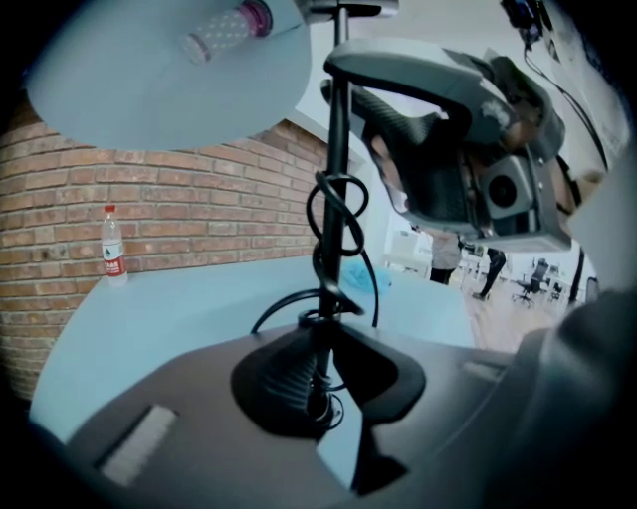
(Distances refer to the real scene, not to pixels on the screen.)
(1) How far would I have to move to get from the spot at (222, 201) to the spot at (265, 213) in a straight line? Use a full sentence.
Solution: The spot at (265, 213) lies at a distance from the spot at (222, 201) of about 19.1 cm.
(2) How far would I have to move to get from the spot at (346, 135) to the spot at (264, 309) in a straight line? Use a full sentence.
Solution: The spot at (264, 309) lies at a distance from the spot at (346, 135) of about 35.9 cm.
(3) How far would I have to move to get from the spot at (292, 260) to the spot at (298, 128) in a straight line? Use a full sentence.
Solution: The spot at (298, 128) lies at a distance from the spot at (292, 260) of about 67.9 cm.
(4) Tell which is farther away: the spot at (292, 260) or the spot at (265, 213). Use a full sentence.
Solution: From the camera's viewpoint, the farther of the spot at (292, 260) and the spot at (265, 213) is the spot at (292, 260).
